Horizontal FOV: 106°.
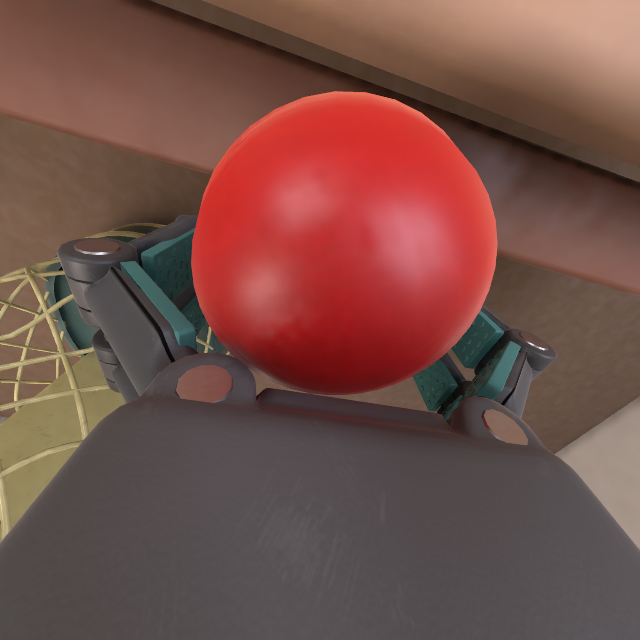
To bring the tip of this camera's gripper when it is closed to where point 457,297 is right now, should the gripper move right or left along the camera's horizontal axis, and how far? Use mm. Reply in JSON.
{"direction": "right", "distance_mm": 17}

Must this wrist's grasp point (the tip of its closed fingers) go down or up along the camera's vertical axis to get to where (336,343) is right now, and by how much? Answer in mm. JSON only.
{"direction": "down", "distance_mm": 17}

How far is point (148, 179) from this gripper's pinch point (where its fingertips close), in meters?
0.901

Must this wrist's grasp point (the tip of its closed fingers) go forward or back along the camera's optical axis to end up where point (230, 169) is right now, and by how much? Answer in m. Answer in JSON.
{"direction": "back", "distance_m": 0.100}

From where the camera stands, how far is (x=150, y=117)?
0.100 meters

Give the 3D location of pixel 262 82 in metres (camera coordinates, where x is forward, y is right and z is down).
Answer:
(0.094, -0.023, -0.094)

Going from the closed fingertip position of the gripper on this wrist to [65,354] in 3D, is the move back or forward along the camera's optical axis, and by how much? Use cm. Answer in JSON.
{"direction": "forward", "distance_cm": 30.5}

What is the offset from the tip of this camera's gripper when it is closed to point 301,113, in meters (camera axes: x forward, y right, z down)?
(-0.102, -0.003, -0.009)

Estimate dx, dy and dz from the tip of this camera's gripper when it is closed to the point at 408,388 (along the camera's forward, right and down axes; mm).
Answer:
(1119, 463, 373)

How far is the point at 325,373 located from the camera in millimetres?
36

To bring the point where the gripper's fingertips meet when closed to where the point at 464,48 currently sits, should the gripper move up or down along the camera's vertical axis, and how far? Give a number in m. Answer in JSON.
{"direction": "up", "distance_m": 0.061}

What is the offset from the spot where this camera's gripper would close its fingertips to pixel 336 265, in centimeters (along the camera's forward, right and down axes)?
(-10.2, 0.1, 0.7)

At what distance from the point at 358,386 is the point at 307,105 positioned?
3.9 centimetres

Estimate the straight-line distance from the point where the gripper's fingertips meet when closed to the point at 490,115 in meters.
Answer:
0.893

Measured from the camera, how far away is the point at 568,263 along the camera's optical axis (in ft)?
0.447

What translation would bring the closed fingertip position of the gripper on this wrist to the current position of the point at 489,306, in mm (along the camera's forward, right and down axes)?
(855, 699, -42)

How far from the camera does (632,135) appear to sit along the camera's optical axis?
7.9cm

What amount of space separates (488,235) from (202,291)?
0.041 metres

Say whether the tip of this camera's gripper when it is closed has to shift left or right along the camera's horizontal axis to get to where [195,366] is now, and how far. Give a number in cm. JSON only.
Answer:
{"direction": "left", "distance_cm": 2.2}
